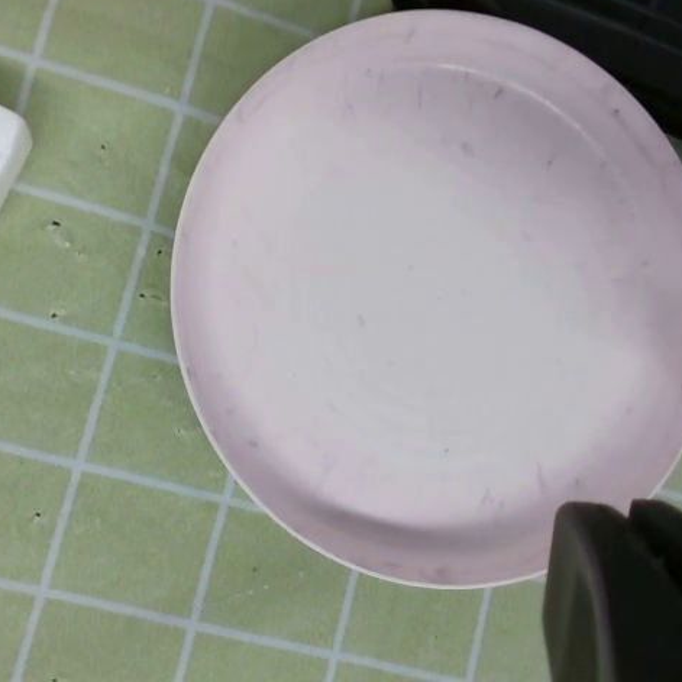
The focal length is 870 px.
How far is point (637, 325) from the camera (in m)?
0.326
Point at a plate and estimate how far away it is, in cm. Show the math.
Pixel: (446, 290)
Endpoints: (220, 453), (664, 136)
Size in pixels = √((664 - 220)² + (453 - 136)²) = 546 px
Actual size ≈ 19.8 cm
Distance = focal length × actual size / size in pixels = 870 × 19.8 / 546 = 31.5 cm
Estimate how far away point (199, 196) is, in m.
0.299
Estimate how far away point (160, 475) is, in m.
0.289
